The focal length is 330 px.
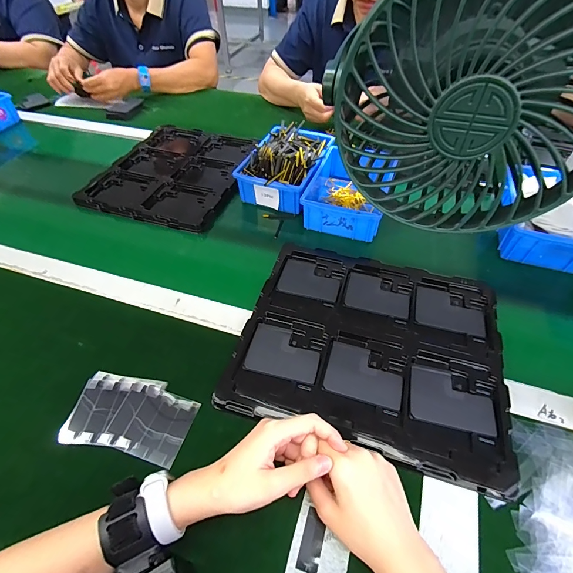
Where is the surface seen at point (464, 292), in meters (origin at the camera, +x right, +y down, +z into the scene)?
(0.261, 0.009, 0.484)

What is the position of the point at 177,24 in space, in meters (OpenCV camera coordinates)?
(-0.351, -0.842, 1.064)

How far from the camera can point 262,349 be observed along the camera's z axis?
0.425m

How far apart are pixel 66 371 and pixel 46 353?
4.6 cm

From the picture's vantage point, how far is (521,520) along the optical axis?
0.314 m

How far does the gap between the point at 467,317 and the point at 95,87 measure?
3.605ft

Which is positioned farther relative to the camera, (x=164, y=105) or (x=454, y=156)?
(x=164, y=105)

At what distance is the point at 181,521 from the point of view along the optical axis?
277 mm

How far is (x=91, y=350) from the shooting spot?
437 mm

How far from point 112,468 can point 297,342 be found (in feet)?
0.795

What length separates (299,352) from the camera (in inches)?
16.69

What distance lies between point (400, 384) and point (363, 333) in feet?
0.254

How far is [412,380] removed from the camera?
0.395 m

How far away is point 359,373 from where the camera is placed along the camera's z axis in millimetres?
403

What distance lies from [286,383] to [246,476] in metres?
0.127

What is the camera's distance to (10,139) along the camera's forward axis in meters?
0.879

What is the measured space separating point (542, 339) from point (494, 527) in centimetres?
40.6

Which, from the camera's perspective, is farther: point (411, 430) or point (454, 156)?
point (411, 430)

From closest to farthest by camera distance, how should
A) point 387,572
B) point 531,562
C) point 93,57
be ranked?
1. point 387,572
2. point 531,562
3. point 93,57

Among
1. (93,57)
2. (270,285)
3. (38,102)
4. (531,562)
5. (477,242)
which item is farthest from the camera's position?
(93,57)

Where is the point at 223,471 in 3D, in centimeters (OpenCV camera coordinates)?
(-5.4, 16.1, 28.7)

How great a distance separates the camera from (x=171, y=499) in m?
0.275
